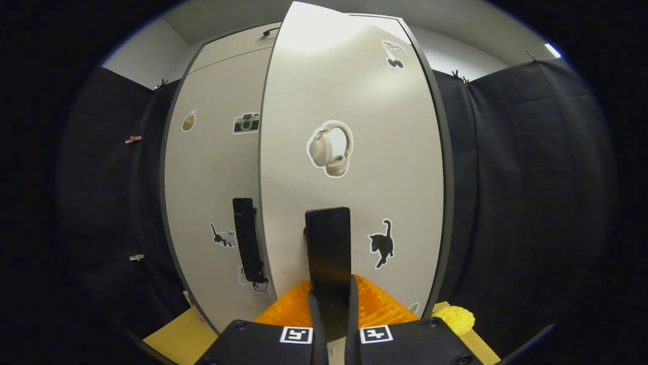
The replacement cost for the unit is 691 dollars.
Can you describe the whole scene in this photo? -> A wide-angle view shows a pale cabinet with two doors, black handles and several stickers, with one door slightly ajar. Dark curtains hang on both sides, and a gripper with orange parts and black-and-white square markers reaches in from the bottom. Some yellow items are visible near the lower corners of the cabinet.
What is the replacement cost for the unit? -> The replacement cost is 691 dollars.
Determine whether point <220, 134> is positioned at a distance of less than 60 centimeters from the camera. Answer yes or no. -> Yes.
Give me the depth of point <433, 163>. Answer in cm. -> 18.4
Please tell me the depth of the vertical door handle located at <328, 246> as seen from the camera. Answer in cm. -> 10.9
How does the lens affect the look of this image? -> The image has strong fisheye distortion, with straight edges bowing outward and the corners fading to black.
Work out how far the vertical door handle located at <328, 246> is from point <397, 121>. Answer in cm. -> 14.3
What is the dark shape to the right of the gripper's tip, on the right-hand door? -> It is a sticker of a black cat with its tail raised.
